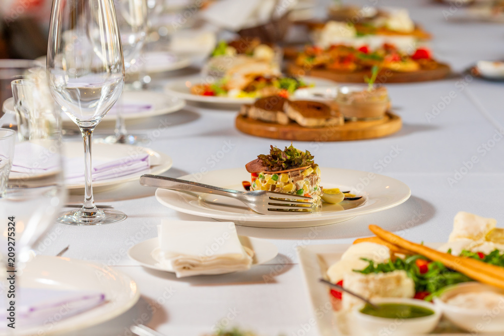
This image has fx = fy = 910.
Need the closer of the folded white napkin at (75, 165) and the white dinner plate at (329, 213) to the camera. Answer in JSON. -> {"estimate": "white dinner plate"}
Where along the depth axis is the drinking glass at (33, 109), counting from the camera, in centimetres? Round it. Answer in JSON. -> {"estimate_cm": 109}
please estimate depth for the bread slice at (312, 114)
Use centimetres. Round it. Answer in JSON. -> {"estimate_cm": 143}
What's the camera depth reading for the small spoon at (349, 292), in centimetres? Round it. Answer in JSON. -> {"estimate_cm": 75}
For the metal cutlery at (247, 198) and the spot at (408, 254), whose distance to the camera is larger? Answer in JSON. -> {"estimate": "metal cutlery at (247, 198)"}
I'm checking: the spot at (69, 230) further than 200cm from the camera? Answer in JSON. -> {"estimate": false}
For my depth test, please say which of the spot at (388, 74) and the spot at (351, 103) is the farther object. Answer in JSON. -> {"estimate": "spot at (388, 74)"}
